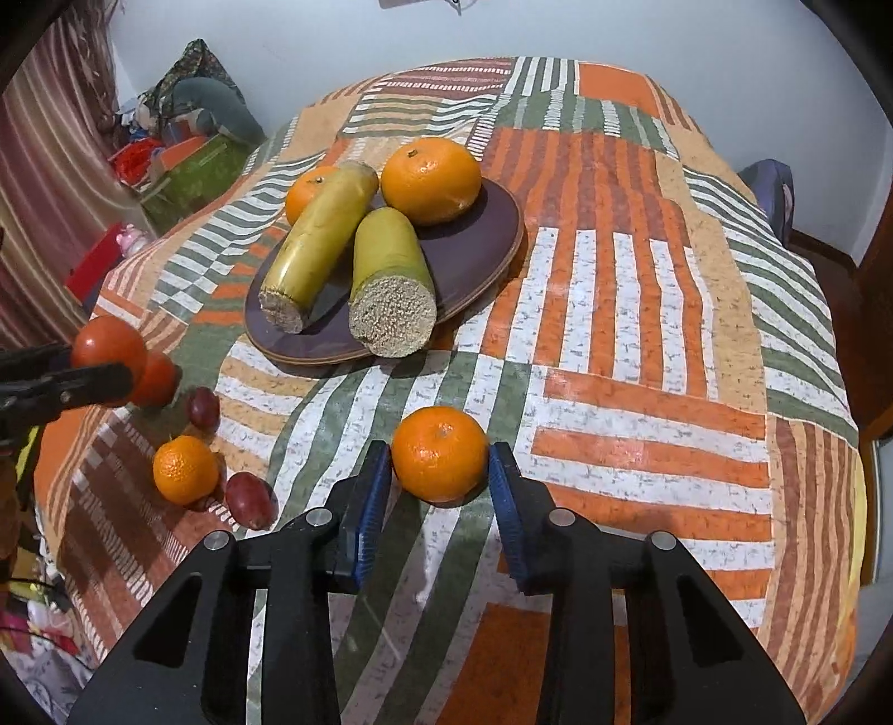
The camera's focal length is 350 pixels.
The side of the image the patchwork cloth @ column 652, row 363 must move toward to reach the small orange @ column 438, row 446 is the left.
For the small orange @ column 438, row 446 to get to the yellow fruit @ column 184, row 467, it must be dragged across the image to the left.
